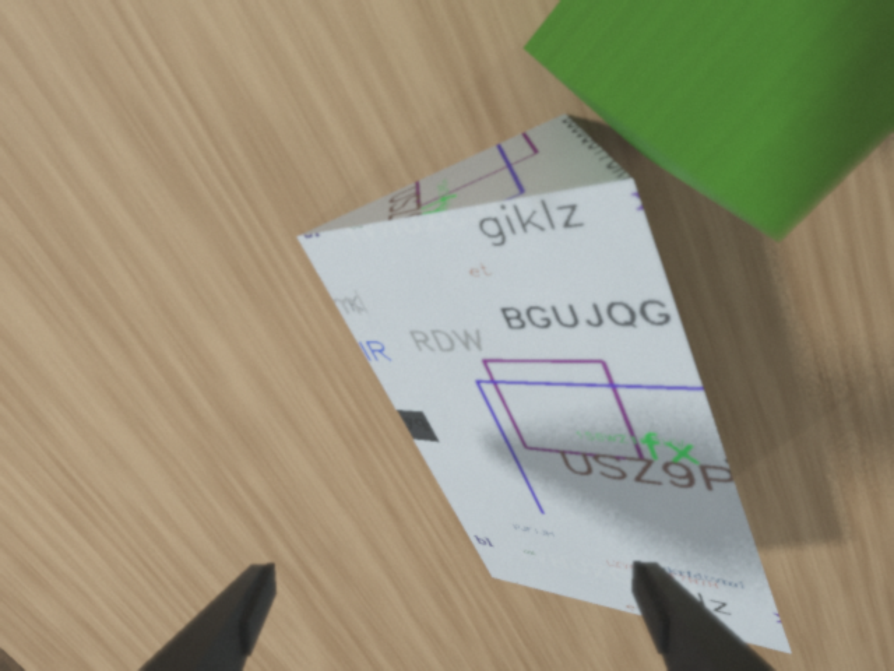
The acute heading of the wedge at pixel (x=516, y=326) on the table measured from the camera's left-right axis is 66°.
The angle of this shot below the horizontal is 63°.
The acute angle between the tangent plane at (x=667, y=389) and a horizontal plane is 39°.
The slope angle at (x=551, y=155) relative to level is 90°.
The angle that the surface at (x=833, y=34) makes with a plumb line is 0°.
